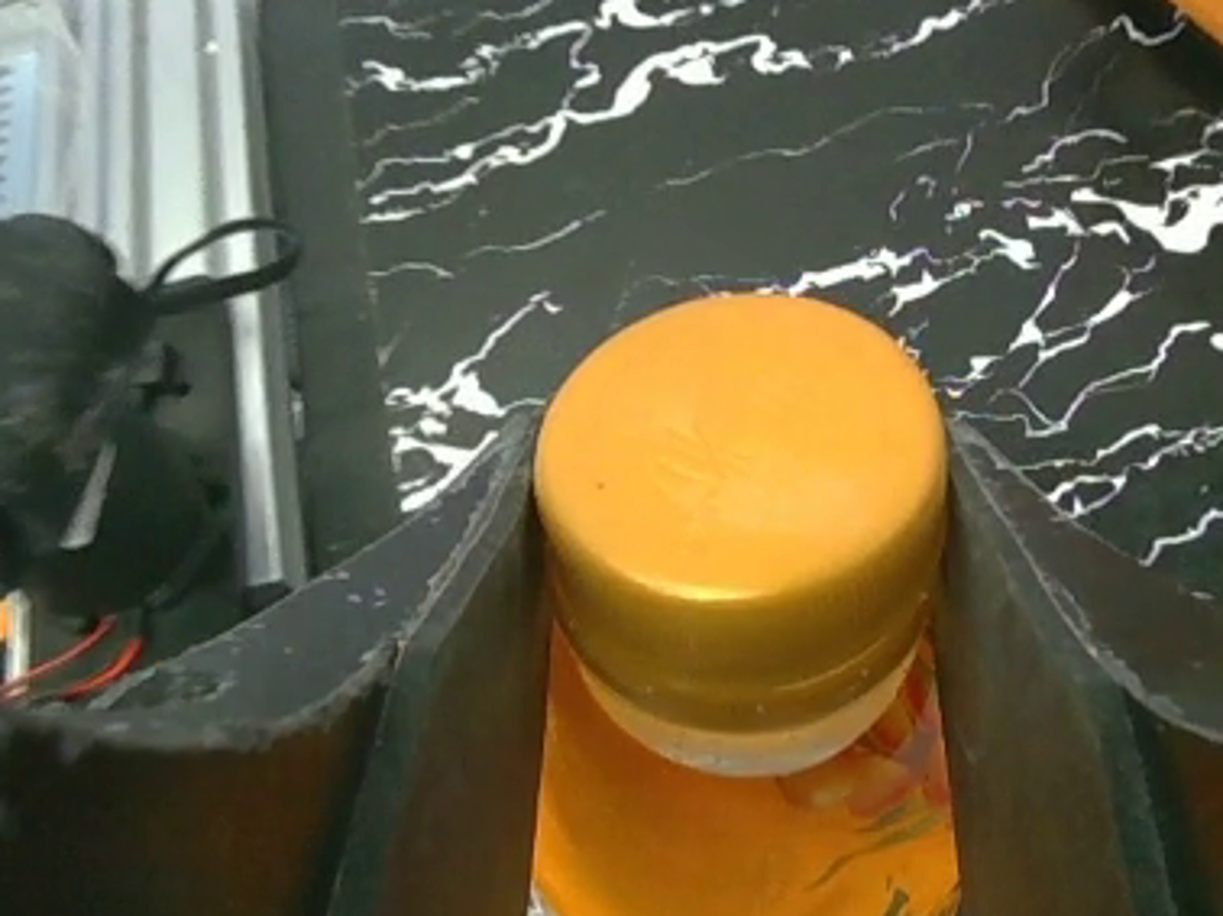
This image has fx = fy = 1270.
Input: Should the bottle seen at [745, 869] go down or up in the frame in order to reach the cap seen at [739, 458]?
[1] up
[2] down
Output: [1] up
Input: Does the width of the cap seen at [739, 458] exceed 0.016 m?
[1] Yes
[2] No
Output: [1] Yes
